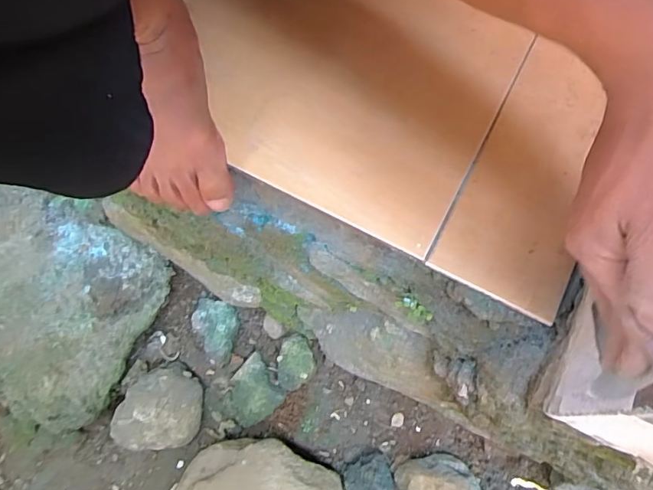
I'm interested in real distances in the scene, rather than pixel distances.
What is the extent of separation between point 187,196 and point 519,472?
63.6 cm

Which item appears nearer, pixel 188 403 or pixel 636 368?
pixel 636 368

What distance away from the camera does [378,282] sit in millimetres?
468

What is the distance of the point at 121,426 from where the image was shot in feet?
2.383

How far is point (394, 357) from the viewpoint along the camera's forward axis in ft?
1.904

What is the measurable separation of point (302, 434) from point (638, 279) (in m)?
0.652

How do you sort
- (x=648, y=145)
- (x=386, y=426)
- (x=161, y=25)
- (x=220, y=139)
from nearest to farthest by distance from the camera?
(x=648, y=145) < (x=161, y=25) < (x=220, y=139) < (x=386, y=426)

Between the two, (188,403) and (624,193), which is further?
(188,403)

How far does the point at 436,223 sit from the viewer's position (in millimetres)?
401

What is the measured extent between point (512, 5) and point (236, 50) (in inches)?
12.12

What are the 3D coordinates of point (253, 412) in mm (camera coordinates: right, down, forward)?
(-114, 262, 761)

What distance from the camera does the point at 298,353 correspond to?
75.2 centimetres

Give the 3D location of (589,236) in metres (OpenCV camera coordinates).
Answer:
(0.116, -0.004, 0.206)

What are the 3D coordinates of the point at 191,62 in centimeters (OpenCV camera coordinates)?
(-11.4, -15.4, 41.2)

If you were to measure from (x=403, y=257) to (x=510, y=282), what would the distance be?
0.293ft

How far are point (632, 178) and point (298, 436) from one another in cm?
68.0

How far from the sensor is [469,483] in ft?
2.154

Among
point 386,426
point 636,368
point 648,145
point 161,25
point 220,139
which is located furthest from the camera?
point 386,426

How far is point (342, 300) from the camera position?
57.5 cm

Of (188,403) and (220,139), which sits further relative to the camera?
(188,403)

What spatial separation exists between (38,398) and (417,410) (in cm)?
57.0

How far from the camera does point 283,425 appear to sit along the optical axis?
762mm

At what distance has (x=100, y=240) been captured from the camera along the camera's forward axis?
79.0 centimetres
